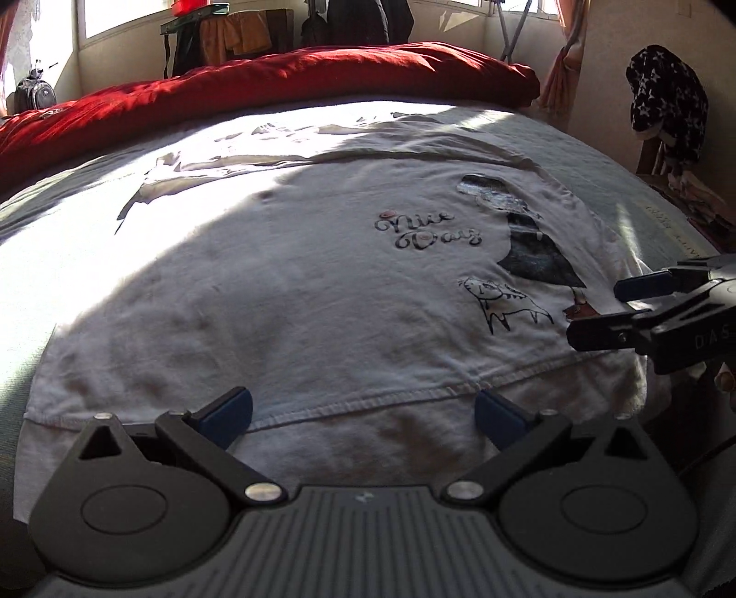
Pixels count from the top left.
The photo places pixel [183, 399] at a depth of 0.14m.
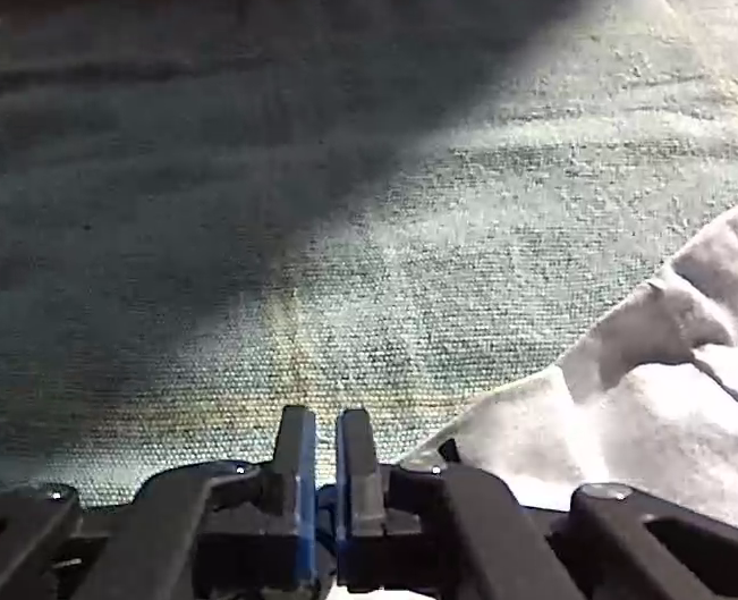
The photo places pixel [647, 57] at a depth of 0.28m.
